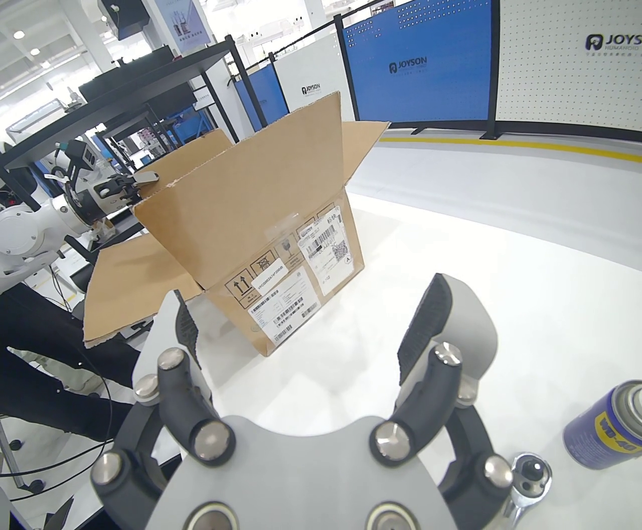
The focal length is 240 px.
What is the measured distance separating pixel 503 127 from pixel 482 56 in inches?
22.17

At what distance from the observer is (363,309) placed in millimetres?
378

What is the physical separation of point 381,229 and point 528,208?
4.288ft

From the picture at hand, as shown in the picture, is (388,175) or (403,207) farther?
(388,175)

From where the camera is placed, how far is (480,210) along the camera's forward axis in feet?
4.455

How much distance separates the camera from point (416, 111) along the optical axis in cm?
230.3

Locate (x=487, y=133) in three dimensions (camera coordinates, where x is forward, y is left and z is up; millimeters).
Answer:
(1938, -1510, 1170)

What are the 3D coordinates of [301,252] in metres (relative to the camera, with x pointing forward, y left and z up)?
(0.334, 0.015, 0.021)

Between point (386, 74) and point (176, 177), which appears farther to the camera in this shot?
point (386, 74)

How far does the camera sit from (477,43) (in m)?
1.584

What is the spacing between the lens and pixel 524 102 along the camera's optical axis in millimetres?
1619

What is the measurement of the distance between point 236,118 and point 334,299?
439.9cm

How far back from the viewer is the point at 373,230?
501 millimetres

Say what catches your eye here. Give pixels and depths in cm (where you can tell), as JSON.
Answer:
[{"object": "white bench", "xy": [452, 242], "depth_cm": 40.8}, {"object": "blue spray can", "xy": [602, 426]}]

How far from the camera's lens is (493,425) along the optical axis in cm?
23.1

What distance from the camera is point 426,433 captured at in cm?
6.4

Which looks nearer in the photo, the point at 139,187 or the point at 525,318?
the point at 525,318

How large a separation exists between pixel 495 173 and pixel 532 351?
1786 millimetres
